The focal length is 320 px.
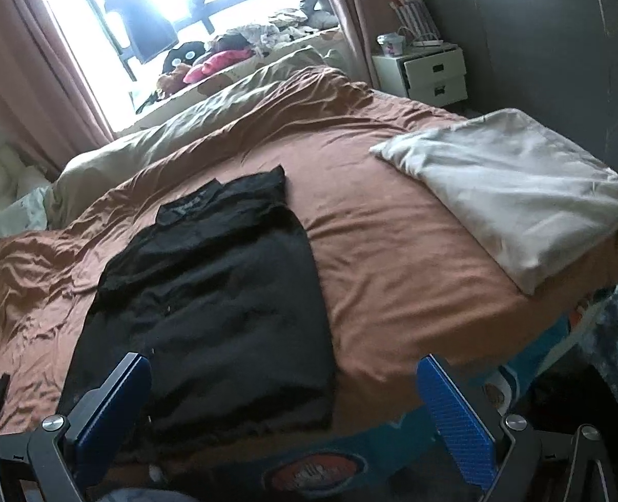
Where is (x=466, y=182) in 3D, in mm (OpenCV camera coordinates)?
(208, -92, 383)

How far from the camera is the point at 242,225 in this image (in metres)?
0.523

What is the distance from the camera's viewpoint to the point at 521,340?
301 millimetres

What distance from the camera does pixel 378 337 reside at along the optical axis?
0.330 metres

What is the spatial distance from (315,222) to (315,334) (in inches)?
8.16

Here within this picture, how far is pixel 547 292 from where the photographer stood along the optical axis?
291mm

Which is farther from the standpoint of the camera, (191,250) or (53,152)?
(53,152)

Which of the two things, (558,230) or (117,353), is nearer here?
(558,230)

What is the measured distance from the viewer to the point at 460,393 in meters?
0.080

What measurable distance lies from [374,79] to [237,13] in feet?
3.546

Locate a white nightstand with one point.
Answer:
[427, 73]

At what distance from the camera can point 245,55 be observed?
4.941 feet

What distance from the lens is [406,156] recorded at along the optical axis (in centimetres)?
49.3

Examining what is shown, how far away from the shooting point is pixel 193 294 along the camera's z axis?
455mm

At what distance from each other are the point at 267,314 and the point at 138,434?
0.712 ft

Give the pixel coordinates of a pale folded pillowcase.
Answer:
[514,186]

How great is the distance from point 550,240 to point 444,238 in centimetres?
14.5

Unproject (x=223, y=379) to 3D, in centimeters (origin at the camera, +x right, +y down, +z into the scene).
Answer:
(-8.9, 13.6, 31.2)

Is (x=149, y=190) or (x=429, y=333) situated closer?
(x=429, y=333)
